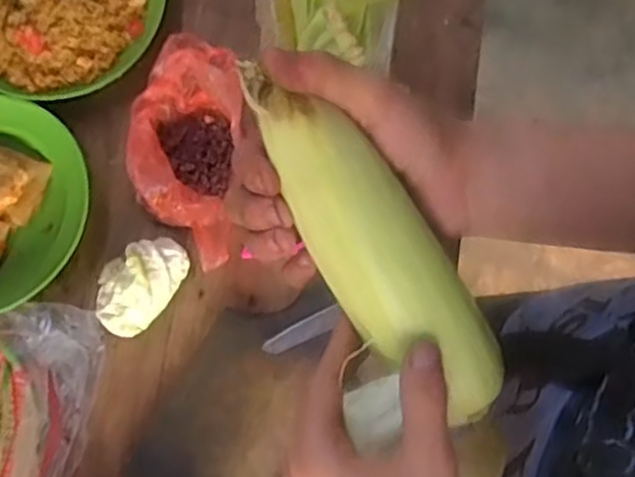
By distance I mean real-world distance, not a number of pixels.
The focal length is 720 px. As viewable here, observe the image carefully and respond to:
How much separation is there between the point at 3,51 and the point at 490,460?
62.0cm

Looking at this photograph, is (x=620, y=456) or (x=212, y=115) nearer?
(x=620, y=456)

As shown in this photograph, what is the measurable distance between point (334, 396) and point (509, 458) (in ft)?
0.456

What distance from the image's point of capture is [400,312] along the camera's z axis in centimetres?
32.9

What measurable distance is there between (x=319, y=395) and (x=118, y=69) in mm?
519

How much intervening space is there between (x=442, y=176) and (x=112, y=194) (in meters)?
0.456

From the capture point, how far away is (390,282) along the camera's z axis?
1.066 ft

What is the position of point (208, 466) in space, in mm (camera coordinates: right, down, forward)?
(-93, 196, 607)

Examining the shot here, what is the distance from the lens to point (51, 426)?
2.091ft

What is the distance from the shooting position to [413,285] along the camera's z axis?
327 millimetres

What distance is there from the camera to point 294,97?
1.047 ft

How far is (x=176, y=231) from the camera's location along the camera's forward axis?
0.689 meters

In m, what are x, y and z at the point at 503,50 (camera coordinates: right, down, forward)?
(0.441, -0.442, 1.752)

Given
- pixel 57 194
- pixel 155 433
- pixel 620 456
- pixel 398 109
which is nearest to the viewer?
pixel 620 456

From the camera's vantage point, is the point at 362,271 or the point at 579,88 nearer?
the point at 362,271

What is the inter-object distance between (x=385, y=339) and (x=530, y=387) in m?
0.148

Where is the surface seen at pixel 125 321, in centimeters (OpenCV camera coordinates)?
(-16.9, 7.3, 62.9)

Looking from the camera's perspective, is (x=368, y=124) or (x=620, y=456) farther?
(x=368, y=124)

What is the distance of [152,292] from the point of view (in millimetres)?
643

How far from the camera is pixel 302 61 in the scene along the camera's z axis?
0.310 meters

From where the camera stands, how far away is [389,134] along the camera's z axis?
1.102ft

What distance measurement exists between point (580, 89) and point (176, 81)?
4.438 feet

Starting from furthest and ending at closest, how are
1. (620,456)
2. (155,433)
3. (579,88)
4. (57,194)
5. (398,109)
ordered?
(579,88), (57,194), (155,433), (398,109), (620,456)
